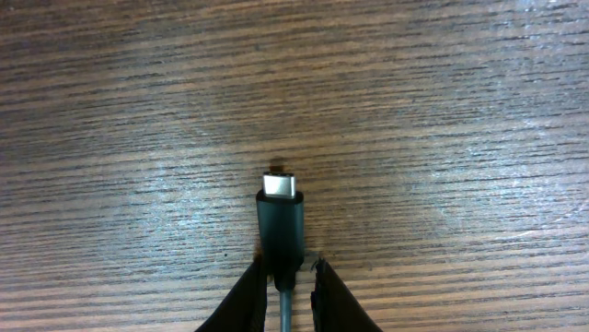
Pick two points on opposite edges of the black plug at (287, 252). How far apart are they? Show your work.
True size ≈ 1.2 cm
Endpoints: (262, 252), (303, 252)
Size in the image = 303 - 262 = 41 px
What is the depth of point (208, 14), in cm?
6.0
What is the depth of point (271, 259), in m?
0.09
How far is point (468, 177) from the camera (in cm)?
7.8
